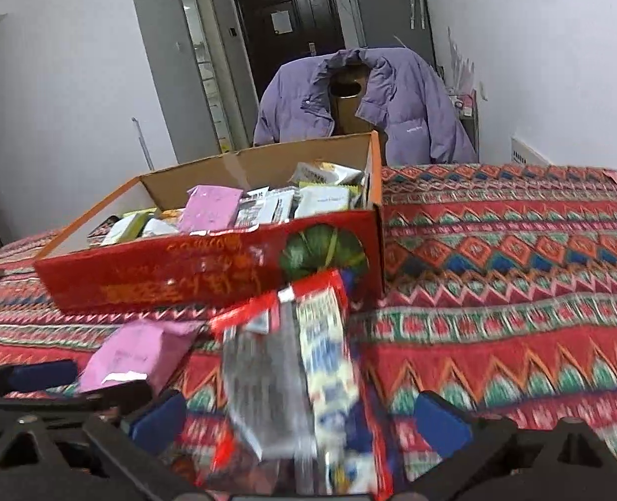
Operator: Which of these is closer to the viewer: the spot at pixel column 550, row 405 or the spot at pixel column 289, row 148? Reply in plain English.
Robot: Looking at the spot at pixel column 550, row 405 and the spot at pixel column 289, row 148, what sits nearer the lens is the spot at pixel column 550, row 405.
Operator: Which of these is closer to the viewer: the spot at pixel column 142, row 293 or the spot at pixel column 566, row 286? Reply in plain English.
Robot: Looking at the spot at pixel column 142, row 293 and the spot at pixel column 566, row 286, what sits nearer the lens is the spot at pixel column 566, row 286.
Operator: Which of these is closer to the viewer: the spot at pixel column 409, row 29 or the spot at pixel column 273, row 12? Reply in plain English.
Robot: Looking at the spot at pixel column 409, row 29 and the spot at pixel column 273, row 12, what sits nearer the lens is the spot at pixel column 409, row 29.
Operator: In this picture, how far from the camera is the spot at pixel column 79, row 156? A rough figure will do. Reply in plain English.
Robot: The picture puts the spot at pixel column 79, row 156 at a depth of 2702 mm.
